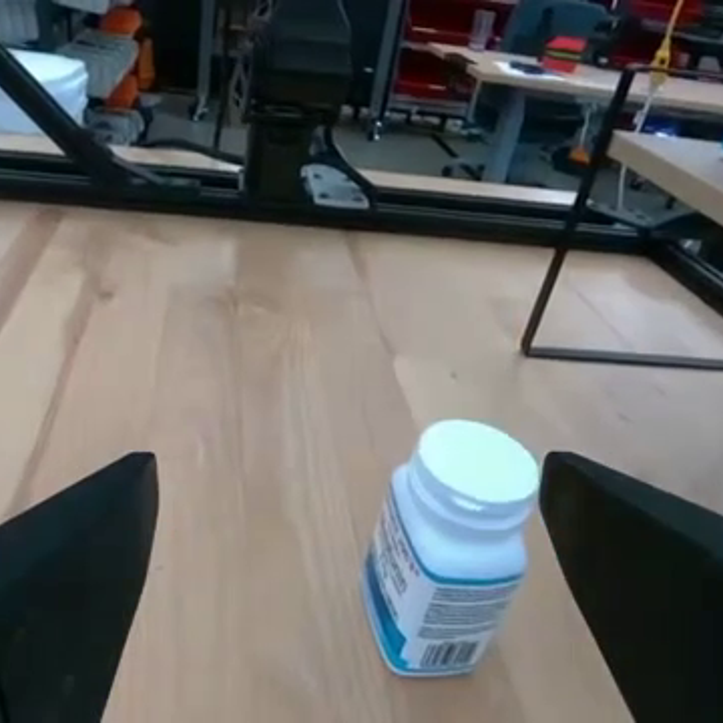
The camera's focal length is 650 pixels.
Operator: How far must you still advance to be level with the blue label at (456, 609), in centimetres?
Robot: Close to 6.9cm.
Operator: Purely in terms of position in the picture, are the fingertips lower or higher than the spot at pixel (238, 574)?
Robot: The fingertips are higher in the picture.
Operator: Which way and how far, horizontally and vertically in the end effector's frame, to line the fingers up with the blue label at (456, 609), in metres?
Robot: It's 0.044m to the right and 0.089m down.
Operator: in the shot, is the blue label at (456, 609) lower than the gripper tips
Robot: Yes.
